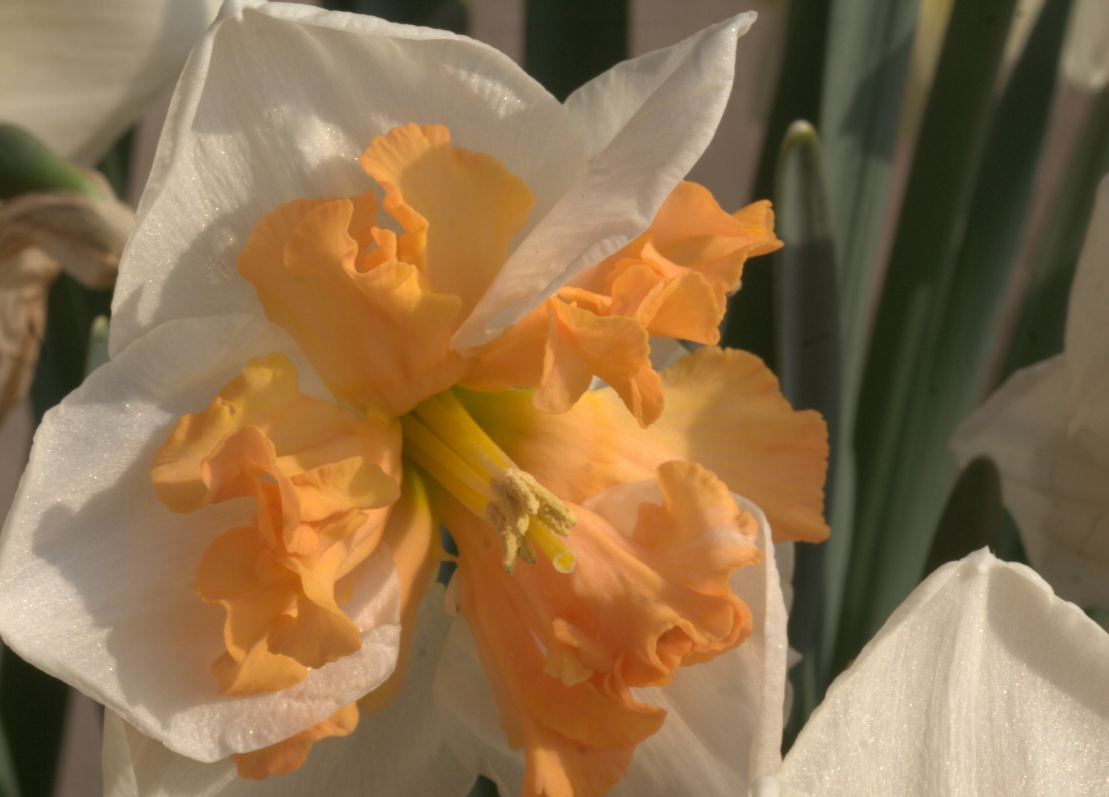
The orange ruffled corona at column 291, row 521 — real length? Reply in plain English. 2.8cm, roughly.
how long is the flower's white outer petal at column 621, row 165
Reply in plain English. Around 3.6cm, longest side.
